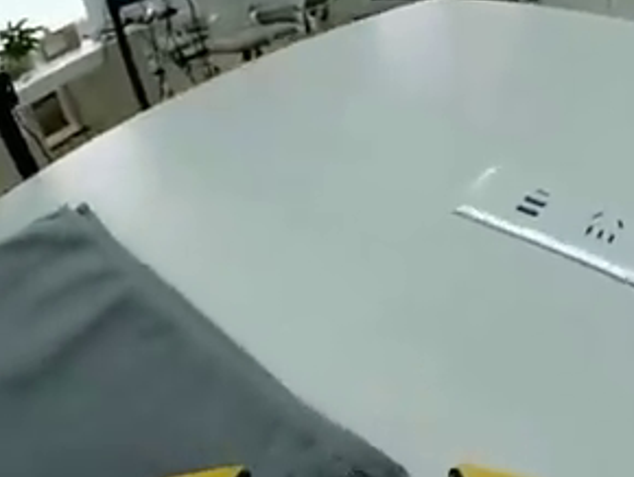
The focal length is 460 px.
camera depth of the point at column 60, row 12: 138.1 inches
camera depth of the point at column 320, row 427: 6.1 inches
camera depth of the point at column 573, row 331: 6.4 inches
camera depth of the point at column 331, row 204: 10.8 inches
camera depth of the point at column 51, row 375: 8.1 inches
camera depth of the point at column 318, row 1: 126.7 inches
